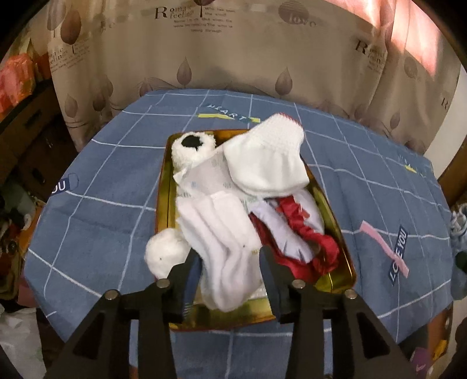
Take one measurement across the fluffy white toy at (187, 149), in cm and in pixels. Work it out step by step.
Physical size ≈ 6.0 cm
Opposite edges: (171, 155), (215, 141)
Size in the image = √((215 - 171)² + (155 - 141)²) = 46 px
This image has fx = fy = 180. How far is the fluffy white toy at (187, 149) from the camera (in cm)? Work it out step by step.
Depth = focal length · physical size / size in the image = 180 · 6.0 / 46 = 23.5 cm
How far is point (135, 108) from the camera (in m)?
0.375
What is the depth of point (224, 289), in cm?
10.0
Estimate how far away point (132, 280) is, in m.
0.156
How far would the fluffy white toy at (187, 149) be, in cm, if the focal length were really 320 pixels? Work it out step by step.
Depth = focal length · physical size / size in the image = 320 · 6.0 / 46 = 41.7 cm
